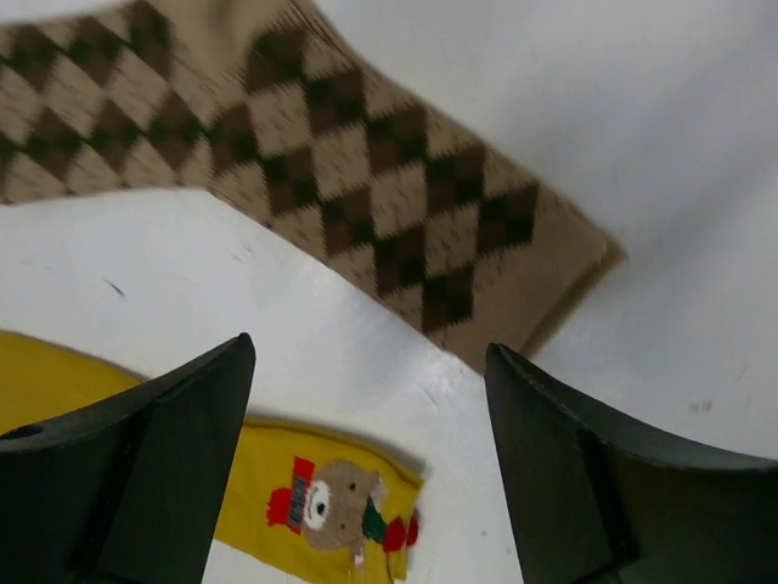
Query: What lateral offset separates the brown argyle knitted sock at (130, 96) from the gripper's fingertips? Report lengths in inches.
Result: 4in to the left
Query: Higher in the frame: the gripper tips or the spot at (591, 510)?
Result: the gripper tips
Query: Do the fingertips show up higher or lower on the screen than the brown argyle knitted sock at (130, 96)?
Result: lower
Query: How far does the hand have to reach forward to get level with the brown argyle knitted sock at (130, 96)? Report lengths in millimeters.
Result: ~115mm
